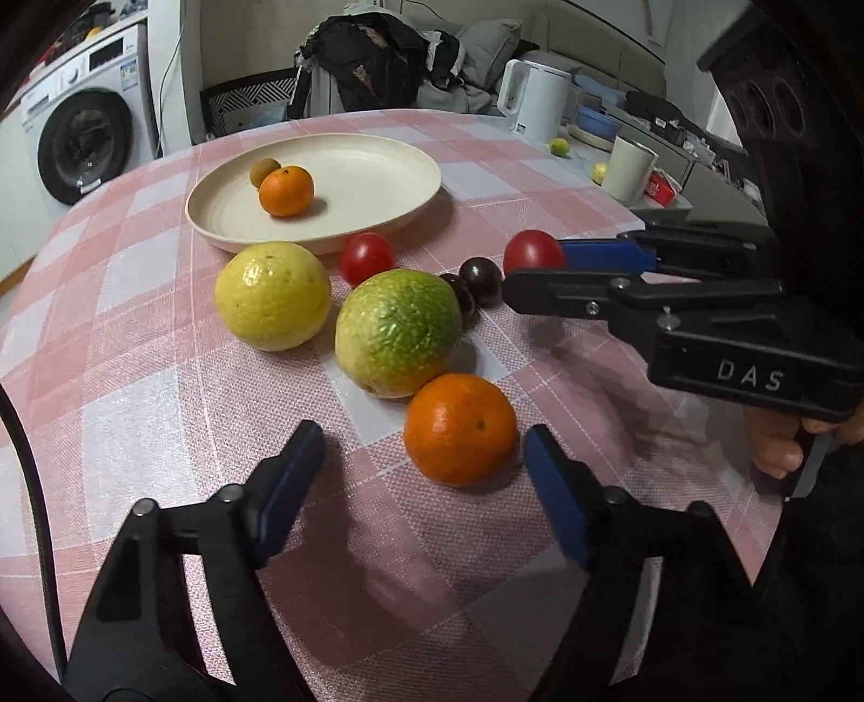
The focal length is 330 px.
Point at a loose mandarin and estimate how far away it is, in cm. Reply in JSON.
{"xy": [460, 428], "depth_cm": 10.1}
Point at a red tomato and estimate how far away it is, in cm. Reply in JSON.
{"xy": [368, 257], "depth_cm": 15.8}
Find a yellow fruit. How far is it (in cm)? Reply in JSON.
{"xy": [273, 296], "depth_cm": 11.7}
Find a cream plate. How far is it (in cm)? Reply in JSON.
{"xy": [378, 179], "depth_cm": 26.0}
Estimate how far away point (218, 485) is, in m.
0.104
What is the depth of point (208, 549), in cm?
4.9
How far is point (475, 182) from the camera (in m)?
0.286
